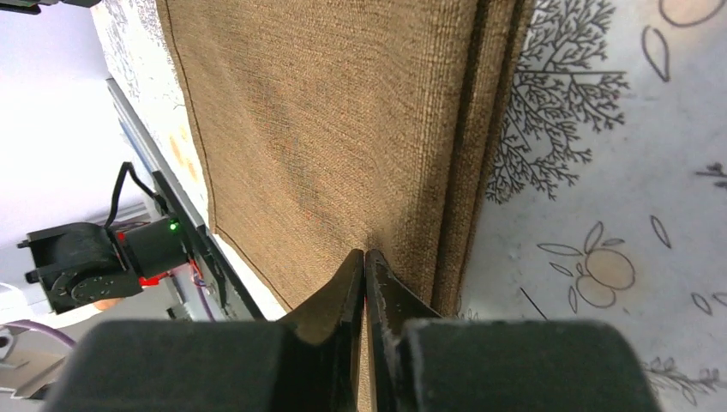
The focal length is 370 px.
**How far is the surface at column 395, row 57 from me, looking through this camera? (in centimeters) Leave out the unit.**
9.9

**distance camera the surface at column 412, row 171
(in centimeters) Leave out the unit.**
10.8

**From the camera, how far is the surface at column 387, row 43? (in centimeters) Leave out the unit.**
10.3

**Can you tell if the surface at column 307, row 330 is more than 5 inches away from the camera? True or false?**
false

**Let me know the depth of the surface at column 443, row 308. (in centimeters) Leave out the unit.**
12.5

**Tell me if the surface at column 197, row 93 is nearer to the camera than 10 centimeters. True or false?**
false

